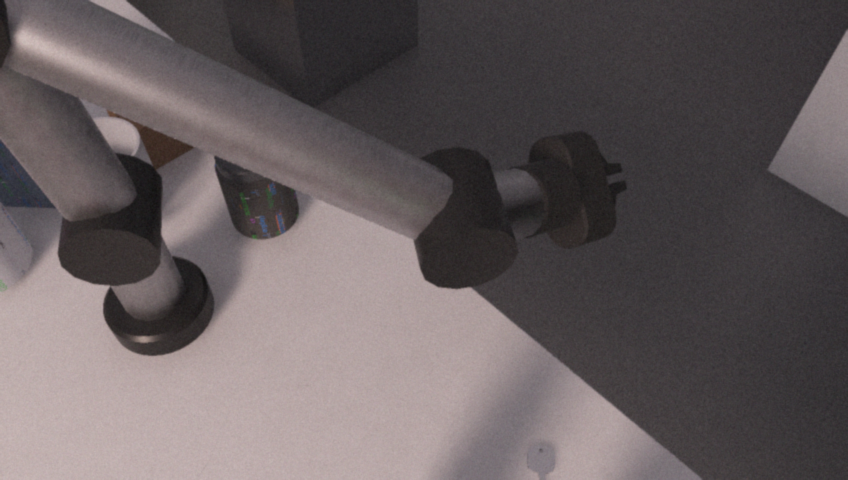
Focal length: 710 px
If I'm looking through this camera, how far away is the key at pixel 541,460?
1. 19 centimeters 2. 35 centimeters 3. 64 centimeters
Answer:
3. 64 centimeters
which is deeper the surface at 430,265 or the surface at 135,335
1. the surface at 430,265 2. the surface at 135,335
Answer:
2. the surface at 135,335
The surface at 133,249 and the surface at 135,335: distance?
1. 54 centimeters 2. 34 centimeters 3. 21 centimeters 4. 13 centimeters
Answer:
4. 13 centimeters
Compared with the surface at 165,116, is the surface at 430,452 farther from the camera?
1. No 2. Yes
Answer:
2. Yes
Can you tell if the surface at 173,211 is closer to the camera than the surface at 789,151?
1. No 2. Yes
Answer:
2. Yes
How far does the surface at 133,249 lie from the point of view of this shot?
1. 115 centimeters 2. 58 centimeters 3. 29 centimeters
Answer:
2. 58 centimeters
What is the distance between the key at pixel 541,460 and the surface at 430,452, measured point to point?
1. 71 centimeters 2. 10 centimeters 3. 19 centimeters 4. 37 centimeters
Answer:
2. 10 centimeters
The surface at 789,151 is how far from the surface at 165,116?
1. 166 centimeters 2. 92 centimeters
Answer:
1. 166 centimeters
